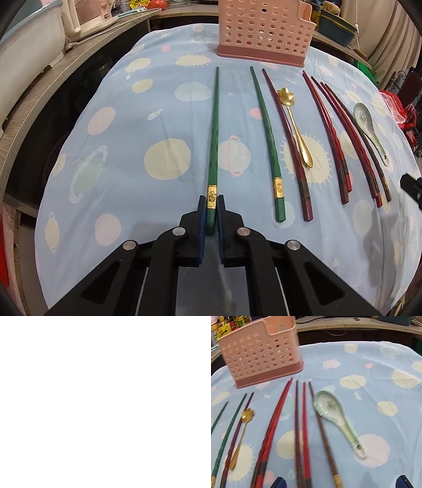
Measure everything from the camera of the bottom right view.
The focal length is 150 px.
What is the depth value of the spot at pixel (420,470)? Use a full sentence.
From the viewpoint of this photo, the spot at pixel (420,470) is 0.135 m away.
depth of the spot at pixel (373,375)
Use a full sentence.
The spot at pixel (373,375) lies at roughly 0.294 m from the camera.
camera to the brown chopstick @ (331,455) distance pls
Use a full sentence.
The brown chopstick @ (331,455) appears at a camera distance of 0.177 m.
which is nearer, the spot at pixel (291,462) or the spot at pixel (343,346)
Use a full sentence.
Measured from the camera, the closer of the spot at pixel (291,462) and the spot at pixel (343,346) is the spot at pixel (291,462).
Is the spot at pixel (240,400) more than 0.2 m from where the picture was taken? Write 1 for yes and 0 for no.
1
